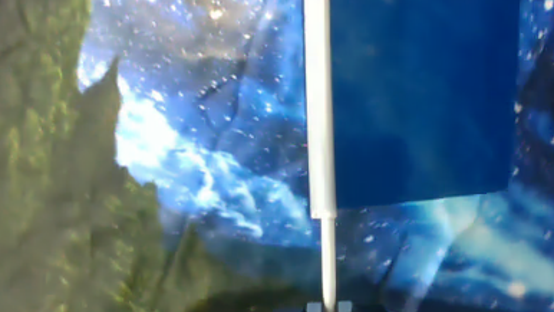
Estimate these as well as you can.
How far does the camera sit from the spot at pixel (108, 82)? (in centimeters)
About 55.0 cm.
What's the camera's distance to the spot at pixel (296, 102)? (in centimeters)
About 51.3 cm from the camera.
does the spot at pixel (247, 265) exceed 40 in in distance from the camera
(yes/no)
no
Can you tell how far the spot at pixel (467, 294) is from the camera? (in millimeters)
I'd estimate 504 mm.
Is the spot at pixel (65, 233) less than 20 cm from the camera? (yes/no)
no
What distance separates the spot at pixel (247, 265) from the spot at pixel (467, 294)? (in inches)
The distance is about 7.1 in.
